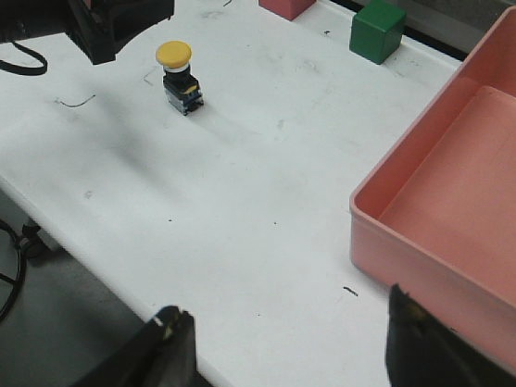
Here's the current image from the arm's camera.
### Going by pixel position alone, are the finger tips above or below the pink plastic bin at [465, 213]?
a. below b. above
a.

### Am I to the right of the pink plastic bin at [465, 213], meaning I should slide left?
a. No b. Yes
a.

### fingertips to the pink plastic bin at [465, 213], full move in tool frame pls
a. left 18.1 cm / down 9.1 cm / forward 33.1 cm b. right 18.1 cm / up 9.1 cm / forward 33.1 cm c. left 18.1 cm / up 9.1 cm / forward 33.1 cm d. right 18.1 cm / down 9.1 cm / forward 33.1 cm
d.

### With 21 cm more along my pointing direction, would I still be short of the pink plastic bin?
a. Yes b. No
a.

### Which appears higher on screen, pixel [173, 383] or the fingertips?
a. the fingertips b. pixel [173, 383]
a.

